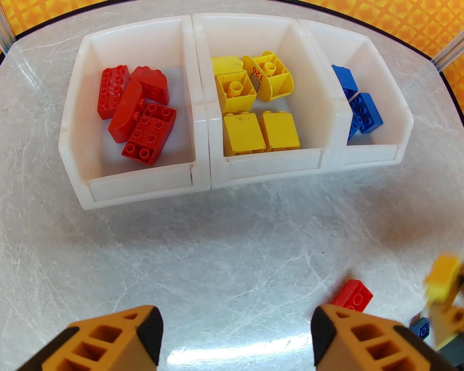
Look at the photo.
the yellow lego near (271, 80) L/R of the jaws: Right
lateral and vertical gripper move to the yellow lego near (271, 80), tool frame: Right 5.6 cm, up 8.3 cm
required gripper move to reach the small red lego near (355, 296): Right 14.0 cm, down 11.1 cm, forward 7.4 cm
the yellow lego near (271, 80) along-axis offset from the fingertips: 19.7 cm
